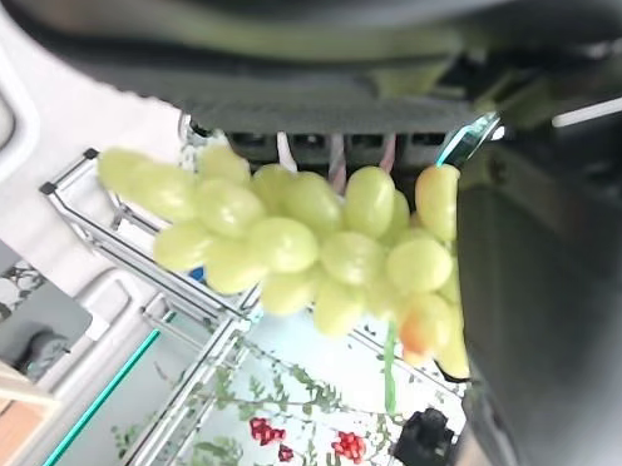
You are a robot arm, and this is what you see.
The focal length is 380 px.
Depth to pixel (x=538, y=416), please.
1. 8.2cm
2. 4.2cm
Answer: 1. 8.2cm
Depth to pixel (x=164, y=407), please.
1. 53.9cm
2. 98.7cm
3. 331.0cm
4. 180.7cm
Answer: 2. 98.7cm
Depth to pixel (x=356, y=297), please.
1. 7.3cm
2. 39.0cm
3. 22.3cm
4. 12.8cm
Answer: 4. 12.8cm
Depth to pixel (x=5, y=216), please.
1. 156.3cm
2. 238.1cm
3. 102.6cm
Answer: 3. 102.6cm
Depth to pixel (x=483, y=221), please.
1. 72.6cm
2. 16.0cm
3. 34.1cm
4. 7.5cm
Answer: 4. 7.5cm
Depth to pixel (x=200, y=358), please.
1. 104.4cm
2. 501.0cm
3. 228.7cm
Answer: 1. 104.4cm
